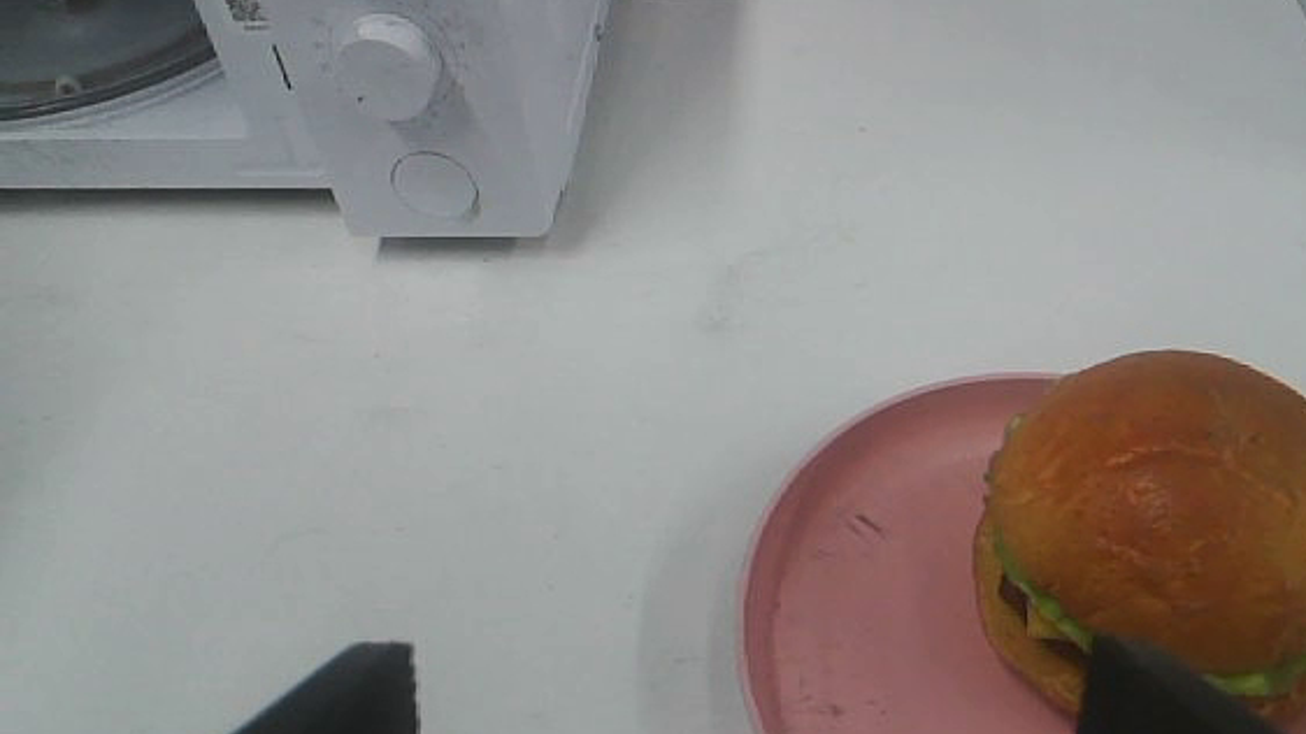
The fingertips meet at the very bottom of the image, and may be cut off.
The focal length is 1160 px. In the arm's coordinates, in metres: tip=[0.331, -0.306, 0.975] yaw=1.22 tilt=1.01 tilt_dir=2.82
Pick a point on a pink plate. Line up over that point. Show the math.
Pink plate: at (884, 681)
Spot straight below the gripper: below the picture
Gap right in the picture ~ 0.040 m
Gap up in the picture ~ 0.114 m
Picture right, in the arm's axes = (cos(yaw), sin(yaw)) = (cos(1.22), sin(1.22)) = (0.344, 0.939)
Picture up, in the arm's axes = (-sin(yaw), cos(yaw)) = (-0.939, 0.344)
Move = gap right * picture right + gap up * picture up = 0.040 * (0.344, 0.939) + 0.114 * (-0.939, 0.344) = (-0.093, 0.077) m
New position = tip + move = (0.331, -0.306) + (-0.093, 0.077) = (0.238, -0.229) m
Length of the move = sqrt((-0.093)**2 + 0.077**2) = 0.121 m
Already lined up (within 0.02 m)? 0.121 >= 0.02, so no
